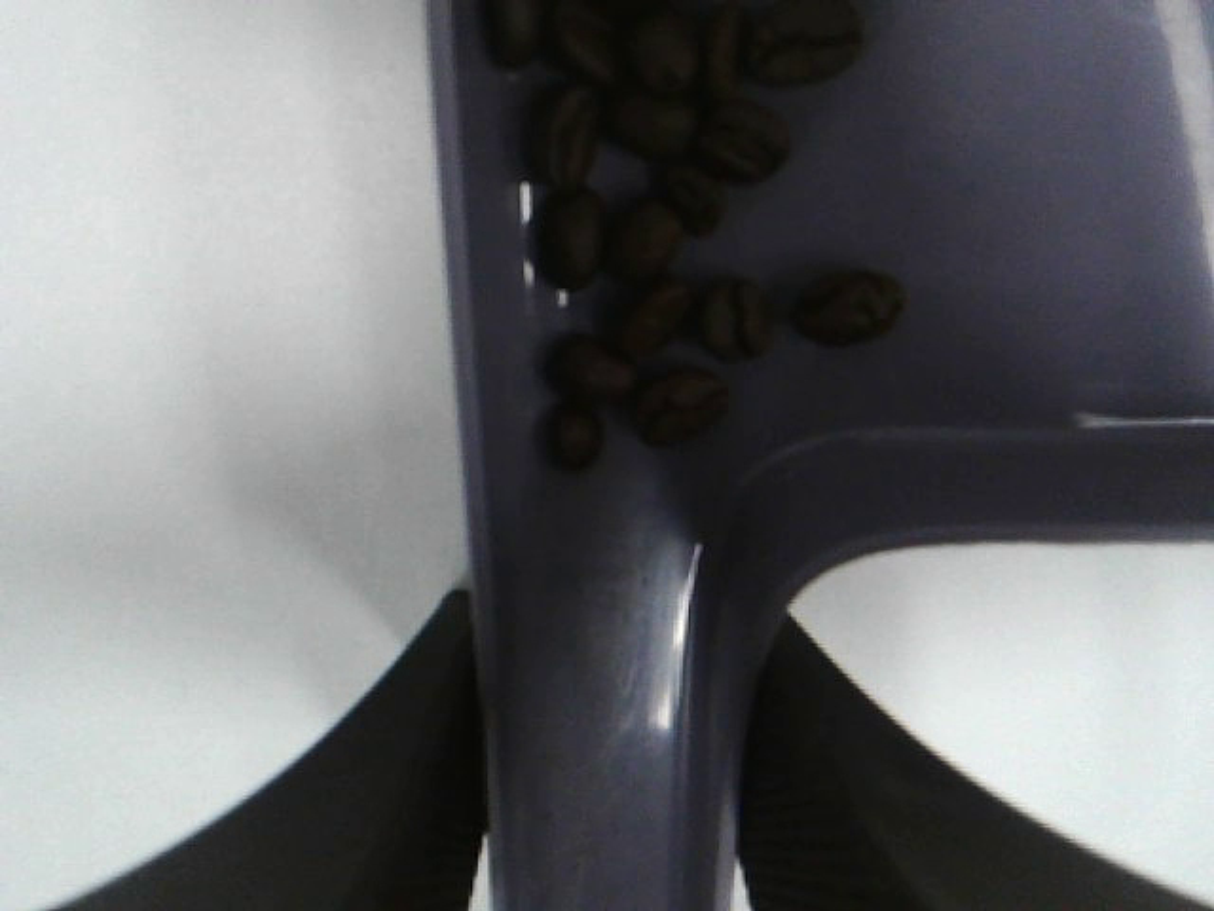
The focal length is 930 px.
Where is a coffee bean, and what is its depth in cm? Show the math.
Pixel: (848, 308)
Edges: (793, 315), (904, 301)
Apparent size = √((904 - 793)² + (315 - 301)²) = 112 px
True size ≈ 1.4 cm
Depth = focal length · true size / apparent size = 930 · 1.4 / 112 = 11.6 cm
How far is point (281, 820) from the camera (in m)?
0.071
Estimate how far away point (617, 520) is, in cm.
13.3
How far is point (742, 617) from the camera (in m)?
0.109
